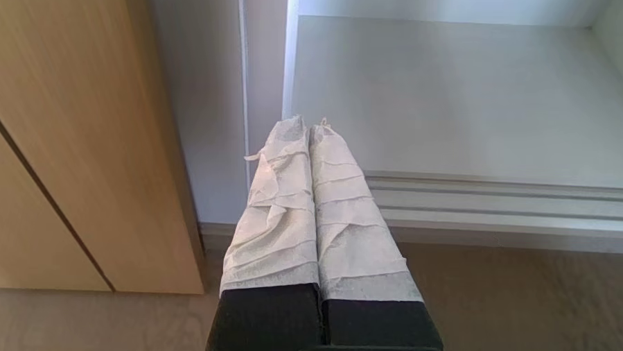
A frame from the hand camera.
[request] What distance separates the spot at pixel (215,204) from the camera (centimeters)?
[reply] Looks like 72.7 centimeters.
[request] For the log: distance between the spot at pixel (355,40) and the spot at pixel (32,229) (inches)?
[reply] The distance is about 32.5 inches.
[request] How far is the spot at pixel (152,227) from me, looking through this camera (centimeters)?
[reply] 56.0 centimeters.
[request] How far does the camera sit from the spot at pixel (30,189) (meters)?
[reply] Roughly 0.477 meters from the viewpoint.
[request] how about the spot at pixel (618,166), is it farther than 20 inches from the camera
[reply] Yes.
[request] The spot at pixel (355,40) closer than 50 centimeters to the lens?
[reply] No.
